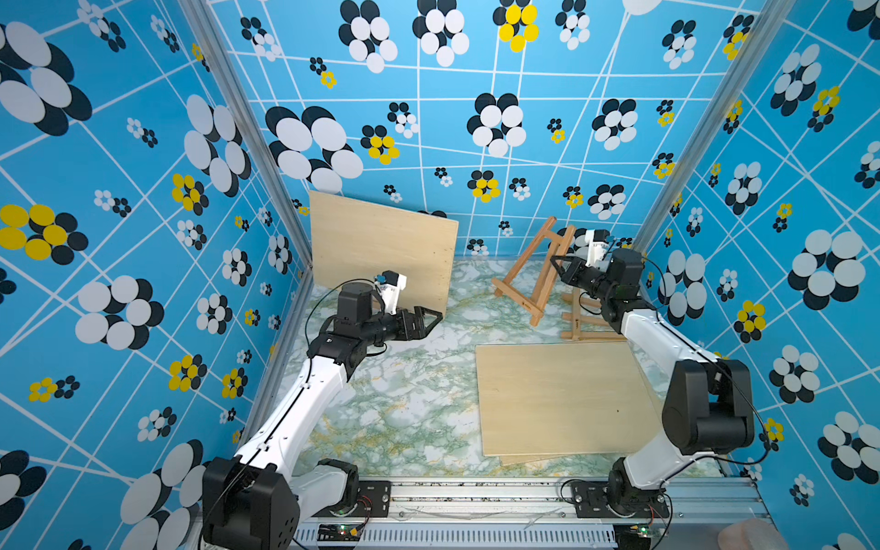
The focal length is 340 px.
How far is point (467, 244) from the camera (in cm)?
123.2
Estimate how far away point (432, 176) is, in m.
1.029
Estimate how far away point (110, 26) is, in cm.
53.8
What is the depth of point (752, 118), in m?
0.775
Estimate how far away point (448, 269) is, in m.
0.930
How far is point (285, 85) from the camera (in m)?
0.825
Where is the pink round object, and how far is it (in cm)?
(747, 536), 69.6 cm
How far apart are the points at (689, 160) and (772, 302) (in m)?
0.440
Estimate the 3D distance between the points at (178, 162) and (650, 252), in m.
1.344
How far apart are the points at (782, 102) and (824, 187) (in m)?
0.213
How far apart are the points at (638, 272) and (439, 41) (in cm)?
67.4
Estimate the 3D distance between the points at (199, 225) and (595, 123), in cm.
100.2
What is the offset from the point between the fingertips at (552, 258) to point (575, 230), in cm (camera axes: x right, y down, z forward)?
4.9, -6.9, -3.0
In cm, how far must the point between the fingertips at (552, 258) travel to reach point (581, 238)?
9.7
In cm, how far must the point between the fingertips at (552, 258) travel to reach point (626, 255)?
20.5
